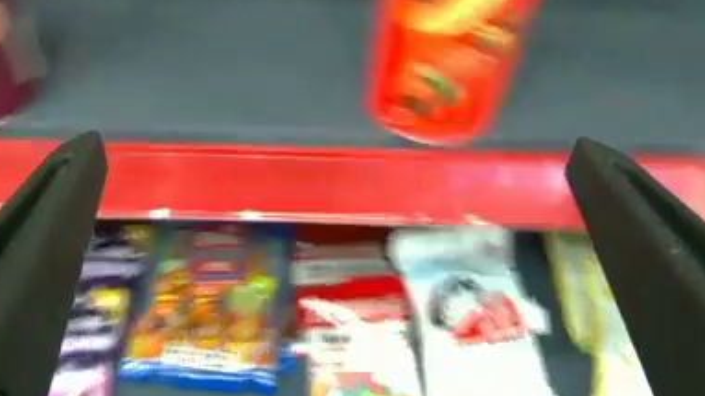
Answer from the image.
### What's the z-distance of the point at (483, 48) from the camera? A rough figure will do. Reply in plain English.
Somewhere near 27 cm.

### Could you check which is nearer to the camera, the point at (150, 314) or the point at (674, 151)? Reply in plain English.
The point at (674, 151), it seems.

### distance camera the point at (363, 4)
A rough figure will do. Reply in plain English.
39 cm from the camera.

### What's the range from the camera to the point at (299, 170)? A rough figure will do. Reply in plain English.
Around 29 cm.

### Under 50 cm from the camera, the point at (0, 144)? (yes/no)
Yes

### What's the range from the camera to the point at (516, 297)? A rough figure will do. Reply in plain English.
About 69 cm from the camera.

